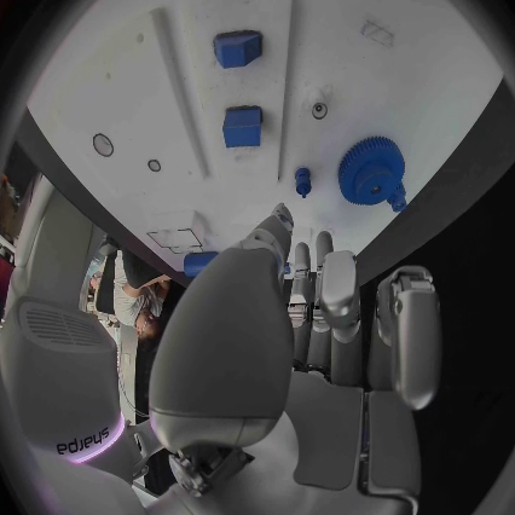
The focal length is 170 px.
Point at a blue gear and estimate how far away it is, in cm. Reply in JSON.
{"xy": [370, 171], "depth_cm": 10.6}
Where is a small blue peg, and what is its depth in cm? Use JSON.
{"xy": [302, 179], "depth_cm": 13.0}
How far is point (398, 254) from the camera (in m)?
0.277
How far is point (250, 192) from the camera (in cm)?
15.6
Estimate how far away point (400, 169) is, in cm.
10.3
